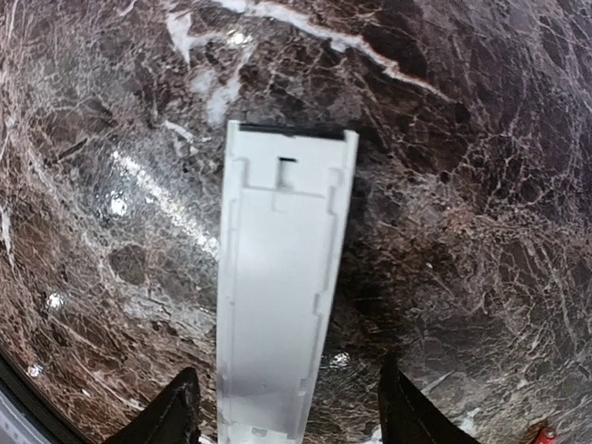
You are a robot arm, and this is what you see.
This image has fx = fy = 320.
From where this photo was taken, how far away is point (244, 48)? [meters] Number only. 0.086
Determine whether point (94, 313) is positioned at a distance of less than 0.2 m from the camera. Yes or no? yes
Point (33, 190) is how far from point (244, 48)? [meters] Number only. 0.104
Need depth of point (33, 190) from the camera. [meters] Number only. 0.104
